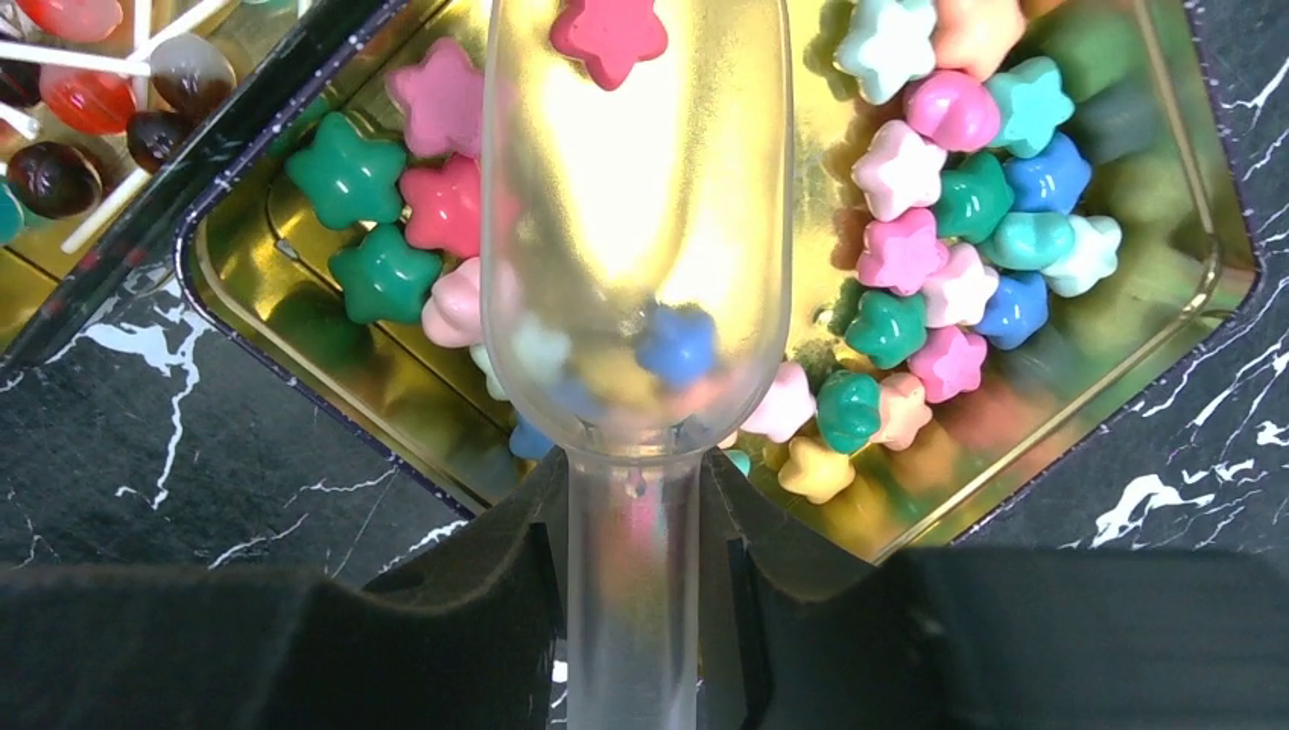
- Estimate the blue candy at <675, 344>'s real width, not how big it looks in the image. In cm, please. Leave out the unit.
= 1.5
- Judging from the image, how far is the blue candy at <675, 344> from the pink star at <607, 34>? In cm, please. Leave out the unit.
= 5.3
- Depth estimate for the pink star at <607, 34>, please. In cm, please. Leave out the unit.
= 10.8
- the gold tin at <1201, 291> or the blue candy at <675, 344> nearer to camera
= blue candy
